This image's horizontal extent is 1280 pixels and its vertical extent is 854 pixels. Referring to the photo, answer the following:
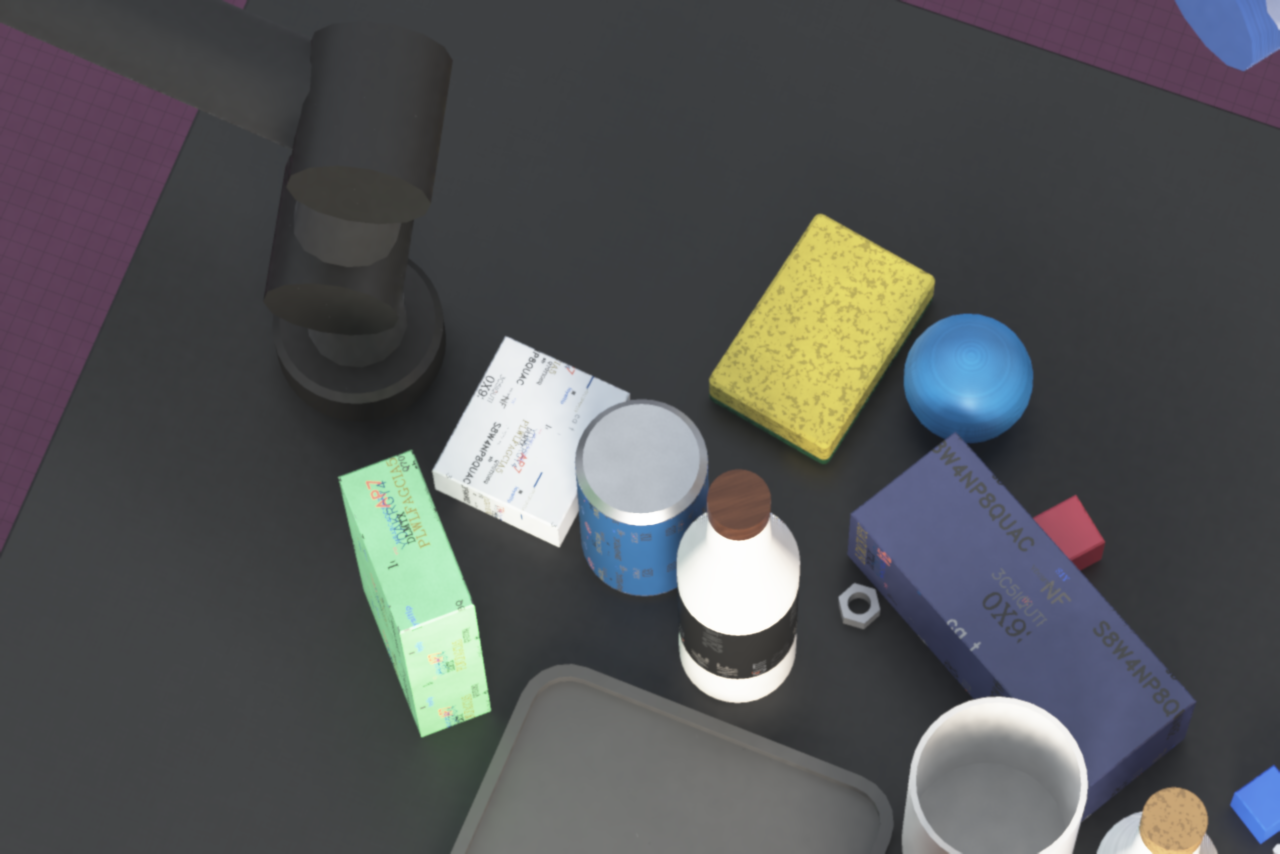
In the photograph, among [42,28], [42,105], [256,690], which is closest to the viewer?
[42,28]

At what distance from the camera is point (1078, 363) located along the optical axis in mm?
2542

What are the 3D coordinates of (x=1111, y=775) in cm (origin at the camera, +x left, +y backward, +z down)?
(-23.5, -240.9, 17.3)

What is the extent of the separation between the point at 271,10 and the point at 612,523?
39.7 centimetres

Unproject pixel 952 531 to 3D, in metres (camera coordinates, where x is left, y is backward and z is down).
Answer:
(-0.157, -2.440, 0.053)

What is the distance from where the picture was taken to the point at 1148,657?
2416 millimetres

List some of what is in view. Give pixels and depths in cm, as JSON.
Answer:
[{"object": "box", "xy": [416, 592], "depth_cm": 231.8}, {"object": "sponge", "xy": [821, 338], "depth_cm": 251.9}]

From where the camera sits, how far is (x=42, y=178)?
11.343 ft

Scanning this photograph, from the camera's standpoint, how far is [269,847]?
96.81 inches

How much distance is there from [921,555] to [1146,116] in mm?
305

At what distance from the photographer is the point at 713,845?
2452 mm

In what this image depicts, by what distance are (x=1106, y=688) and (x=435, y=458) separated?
0.377m

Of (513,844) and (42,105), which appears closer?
(513,844)

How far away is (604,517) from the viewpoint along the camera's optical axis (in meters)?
2.397

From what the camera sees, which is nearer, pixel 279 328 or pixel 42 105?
pixel 279 328

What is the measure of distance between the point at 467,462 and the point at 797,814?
24.9cm

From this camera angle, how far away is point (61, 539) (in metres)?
2.517

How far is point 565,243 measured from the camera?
256.9 centimetres
